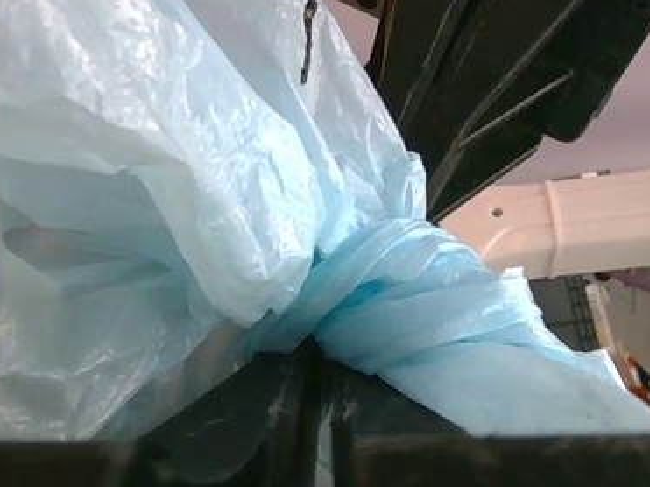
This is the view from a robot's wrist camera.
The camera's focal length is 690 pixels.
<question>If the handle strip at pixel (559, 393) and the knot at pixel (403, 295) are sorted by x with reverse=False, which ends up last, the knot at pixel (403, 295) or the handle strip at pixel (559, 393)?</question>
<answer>the handle strip</answer>
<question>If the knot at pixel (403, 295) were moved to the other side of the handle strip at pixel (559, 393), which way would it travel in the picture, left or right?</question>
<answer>right</answer>
